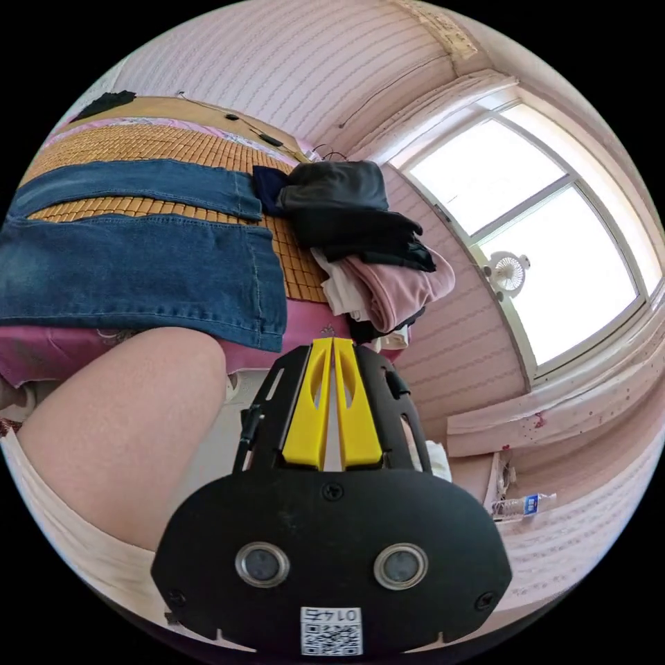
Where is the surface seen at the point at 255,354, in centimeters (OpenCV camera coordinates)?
(-17.6, 3.4, 40.9)

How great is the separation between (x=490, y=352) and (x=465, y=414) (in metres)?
0.43

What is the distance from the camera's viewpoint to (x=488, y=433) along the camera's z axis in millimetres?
809

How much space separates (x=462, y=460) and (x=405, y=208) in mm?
1913

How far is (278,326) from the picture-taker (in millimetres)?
358

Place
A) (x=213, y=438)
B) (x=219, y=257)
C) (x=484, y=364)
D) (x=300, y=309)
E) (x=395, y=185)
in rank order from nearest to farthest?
(x=219, y=257) < (x=300, y=309) < (x=213, y=438) < (x=484, y=364) < (x=395, y=185)

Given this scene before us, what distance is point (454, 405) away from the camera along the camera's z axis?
1.15 m

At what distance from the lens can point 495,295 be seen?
96.9cm

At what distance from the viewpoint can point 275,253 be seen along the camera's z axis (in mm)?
394

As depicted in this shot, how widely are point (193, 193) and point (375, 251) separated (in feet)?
1.53

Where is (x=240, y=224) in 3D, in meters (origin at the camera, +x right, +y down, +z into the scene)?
(-0.227, -0.275, 0.386)

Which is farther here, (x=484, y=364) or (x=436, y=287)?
(x=484, y=364)

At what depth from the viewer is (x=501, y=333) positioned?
94.8 centimetres

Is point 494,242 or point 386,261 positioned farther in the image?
point 494,242

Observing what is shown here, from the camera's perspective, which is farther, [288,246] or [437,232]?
[437,232]

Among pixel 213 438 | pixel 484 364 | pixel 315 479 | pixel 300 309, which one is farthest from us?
pixel 484 364

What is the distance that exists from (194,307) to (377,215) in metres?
0.45

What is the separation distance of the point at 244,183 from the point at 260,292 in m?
0.42

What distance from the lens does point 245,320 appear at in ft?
1.02

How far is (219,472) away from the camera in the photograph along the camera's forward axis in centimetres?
58.2

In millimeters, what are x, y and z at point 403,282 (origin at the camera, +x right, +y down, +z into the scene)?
(168, -139, 446)

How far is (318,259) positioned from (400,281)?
0.22 metres

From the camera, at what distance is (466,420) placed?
97.3 cm
